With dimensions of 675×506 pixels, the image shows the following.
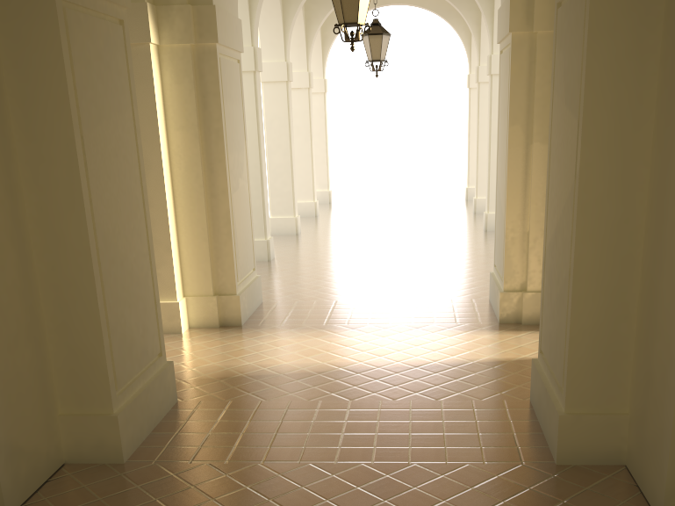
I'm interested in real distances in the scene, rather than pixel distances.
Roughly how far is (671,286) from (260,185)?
11.4m

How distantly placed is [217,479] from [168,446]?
0.86 m

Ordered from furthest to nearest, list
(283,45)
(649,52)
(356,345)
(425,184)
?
1. (425,184)
2. (283,45)
3. (356,345)
4. (649,52)

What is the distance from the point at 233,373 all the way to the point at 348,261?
722 centimetres

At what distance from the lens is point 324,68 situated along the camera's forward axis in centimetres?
2649

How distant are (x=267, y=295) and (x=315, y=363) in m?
3.90

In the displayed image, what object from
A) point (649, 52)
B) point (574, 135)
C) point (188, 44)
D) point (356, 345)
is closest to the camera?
point (649, 52)

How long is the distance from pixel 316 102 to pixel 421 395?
20.2 metres

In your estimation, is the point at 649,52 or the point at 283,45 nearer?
the point at 649,52

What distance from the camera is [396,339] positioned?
9.63 m

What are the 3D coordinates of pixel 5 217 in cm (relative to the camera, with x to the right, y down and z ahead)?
(-235, -24, 566)

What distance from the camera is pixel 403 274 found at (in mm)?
13905

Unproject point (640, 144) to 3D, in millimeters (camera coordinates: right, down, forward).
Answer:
(2096, -739, 5451)

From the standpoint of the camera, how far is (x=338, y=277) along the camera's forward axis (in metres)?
13.9

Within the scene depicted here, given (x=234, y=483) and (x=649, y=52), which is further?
(x=234, y=483)

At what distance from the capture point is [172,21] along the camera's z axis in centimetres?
998

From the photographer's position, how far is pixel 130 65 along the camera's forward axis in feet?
23.2

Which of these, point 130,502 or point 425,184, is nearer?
point 130,502

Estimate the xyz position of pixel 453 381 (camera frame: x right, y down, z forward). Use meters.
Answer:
(1.21, 1.34, 7.93)

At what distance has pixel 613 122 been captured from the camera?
5.45 metres

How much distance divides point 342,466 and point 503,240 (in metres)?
5.21

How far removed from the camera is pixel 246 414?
23.7 feet

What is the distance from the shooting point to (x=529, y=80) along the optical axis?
9.79m
